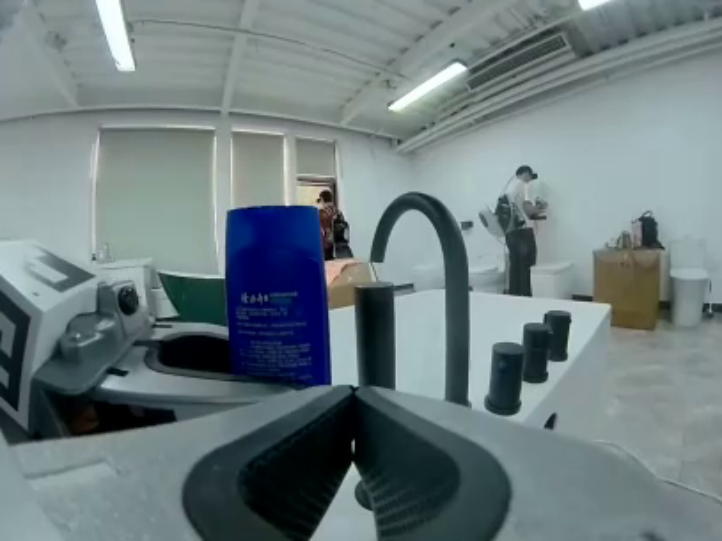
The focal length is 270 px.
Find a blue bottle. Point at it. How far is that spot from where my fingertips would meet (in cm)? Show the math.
Where the fingertips would meet: pixel (340, 382), depth: about 10.7 cm
Blue bottle: pixel (277, 277), depth: about 13.3 cm
Ahead = object depth - fingertip depth = 13.3 - 10.7 = 2.6 cm
Right of the fingertips: about -3.3 cm
Down from the fingertips: about -4.2 cm
Total distance = sqrt(ahead^2 + right^2 + down^2) = sqrt(2.6^2 + (-3.3)^2 + (-4.2)^2) = 5.9 cm
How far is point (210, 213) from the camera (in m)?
3.21
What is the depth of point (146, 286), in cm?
238.9
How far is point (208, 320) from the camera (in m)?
2.55
